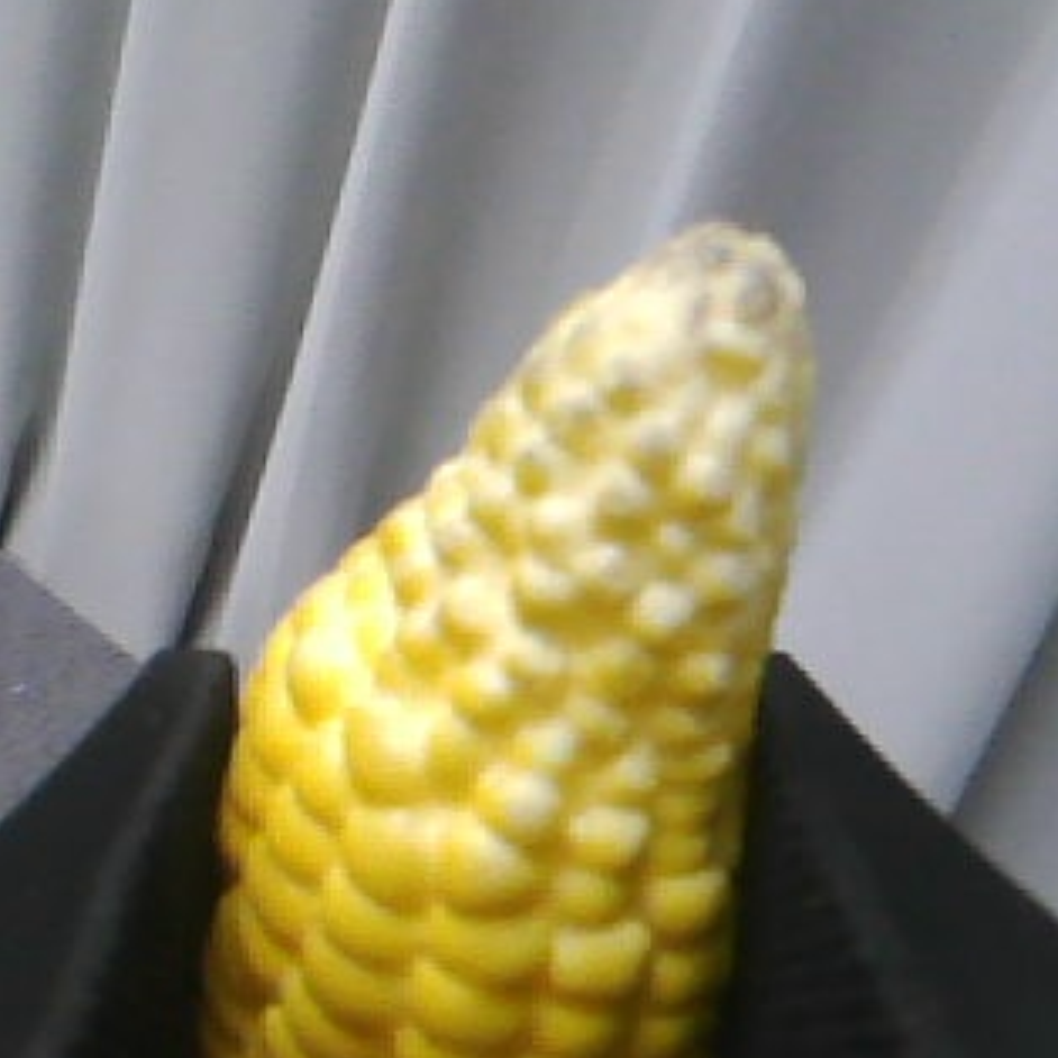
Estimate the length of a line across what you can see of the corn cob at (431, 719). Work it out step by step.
Real span: about 3.1 cm
Opposite edges: (246, 691), (742, 767)
Span in the image = sqrt((742 - 246)^2 + (767 - 691)^2) = 502 px
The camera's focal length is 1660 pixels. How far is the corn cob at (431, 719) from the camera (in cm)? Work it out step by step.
Distance = focal length * real span / span in the image = 1660 * 3.1 / 502 = 10.3 cm
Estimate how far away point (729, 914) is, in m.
0.102
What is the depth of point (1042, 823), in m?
0.575
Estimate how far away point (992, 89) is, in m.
0.523
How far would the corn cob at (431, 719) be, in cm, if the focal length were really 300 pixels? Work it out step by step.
Distance = focal length * real span / span in the image = 300 * 3.1 / 502 = 1.9 cm
